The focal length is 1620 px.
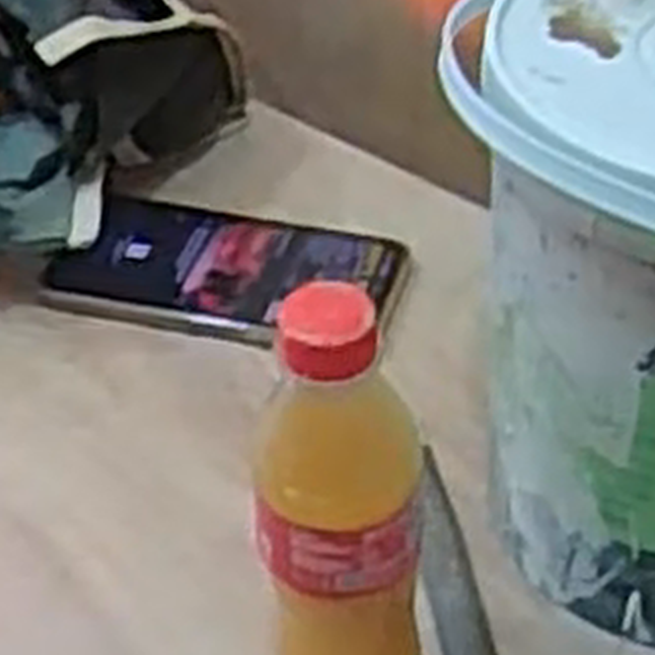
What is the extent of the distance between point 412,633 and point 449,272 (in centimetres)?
21.4

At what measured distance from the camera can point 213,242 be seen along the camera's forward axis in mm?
770

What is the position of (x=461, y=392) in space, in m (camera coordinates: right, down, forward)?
(0.057, 0.028, 0.686)

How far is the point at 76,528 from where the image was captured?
661mm

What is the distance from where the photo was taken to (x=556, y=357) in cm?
54.2

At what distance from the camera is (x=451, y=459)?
26.49 inches

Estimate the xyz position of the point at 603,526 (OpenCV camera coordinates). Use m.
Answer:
(0.099, 0.071, 0.580)

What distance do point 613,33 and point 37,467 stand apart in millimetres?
310

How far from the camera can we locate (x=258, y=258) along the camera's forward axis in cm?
76.4

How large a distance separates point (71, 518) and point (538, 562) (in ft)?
0.63

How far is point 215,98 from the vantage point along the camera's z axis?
0.81m

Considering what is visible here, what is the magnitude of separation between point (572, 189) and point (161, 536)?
260 millimetres

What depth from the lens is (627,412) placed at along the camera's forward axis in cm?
53.4

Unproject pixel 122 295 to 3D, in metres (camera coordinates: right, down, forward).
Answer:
(-0.095, -0.015, 0.753)

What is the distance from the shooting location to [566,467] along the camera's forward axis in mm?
574

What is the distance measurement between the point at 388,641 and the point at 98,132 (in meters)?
0.29

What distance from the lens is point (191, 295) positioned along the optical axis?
29.46 inches

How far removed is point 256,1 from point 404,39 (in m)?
0.11
